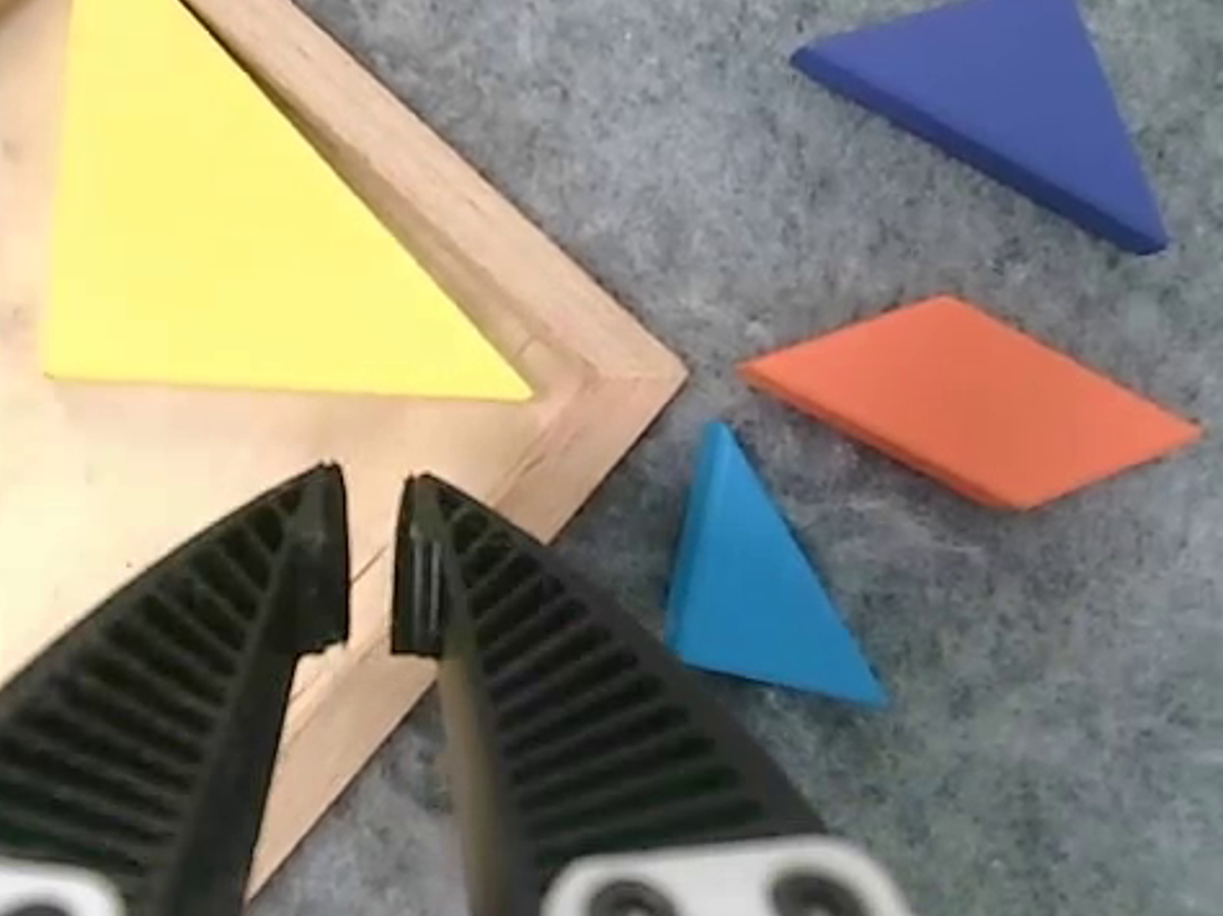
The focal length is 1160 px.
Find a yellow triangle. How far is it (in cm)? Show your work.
Position in the image: (223, 230)
Endpoints: (55, 377), (312, 147)
Apparent span = √((312 - 55)² + (377 - 147)²) = 345 px
Physical span ≈ 4.8 cm
Distance = focal length × physical span / apparent span = 1160 × 4.8 / 345 = 16.1 cm
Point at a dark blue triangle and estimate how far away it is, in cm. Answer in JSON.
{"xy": [997, 89], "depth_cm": 18.7}
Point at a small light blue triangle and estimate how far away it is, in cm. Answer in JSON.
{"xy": [752, 581], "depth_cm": 16.8}
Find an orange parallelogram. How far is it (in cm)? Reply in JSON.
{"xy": [971, 401], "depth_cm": 17.7}
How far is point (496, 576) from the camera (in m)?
0.113
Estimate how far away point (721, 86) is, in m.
0.189
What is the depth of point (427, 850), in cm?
16.4
